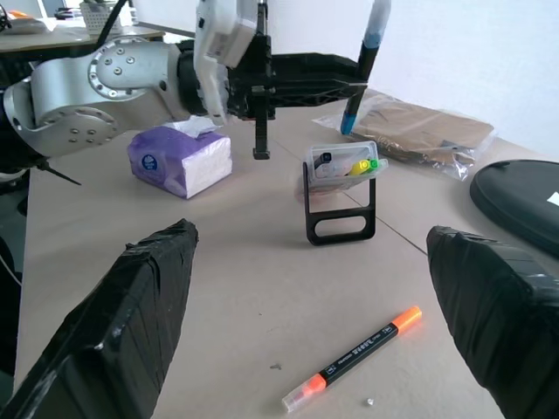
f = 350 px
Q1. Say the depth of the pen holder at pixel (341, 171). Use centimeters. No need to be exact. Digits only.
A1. 33

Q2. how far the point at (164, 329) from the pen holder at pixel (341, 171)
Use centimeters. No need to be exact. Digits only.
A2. 27

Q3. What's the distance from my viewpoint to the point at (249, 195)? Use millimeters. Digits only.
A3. 439

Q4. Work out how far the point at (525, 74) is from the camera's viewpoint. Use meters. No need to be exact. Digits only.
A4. 0.64

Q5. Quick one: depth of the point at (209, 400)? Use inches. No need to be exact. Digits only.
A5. 9

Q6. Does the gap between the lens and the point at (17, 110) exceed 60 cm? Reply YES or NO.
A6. NO

